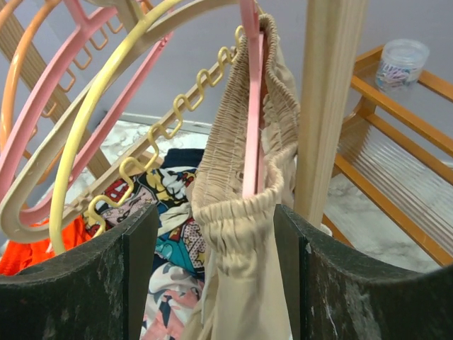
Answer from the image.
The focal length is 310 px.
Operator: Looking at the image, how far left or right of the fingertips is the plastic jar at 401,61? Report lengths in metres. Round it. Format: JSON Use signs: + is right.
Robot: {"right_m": 0.25}
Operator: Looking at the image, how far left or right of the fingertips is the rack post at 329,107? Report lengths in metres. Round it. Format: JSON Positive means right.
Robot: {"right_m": 0.07}
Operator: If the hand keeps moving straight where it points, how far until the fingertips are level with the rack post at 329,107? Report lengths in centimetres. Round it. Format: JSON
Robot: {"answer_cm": 7}
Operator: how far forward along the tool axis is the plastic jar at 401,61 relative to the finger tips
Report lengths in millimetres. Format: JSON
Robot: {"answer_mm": 313}
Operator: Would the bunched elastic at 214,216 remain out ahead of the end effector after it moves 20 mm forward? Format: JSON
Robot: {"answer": false}
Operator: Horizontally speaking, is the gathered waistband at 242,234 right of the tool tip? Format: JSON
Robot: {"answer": true}
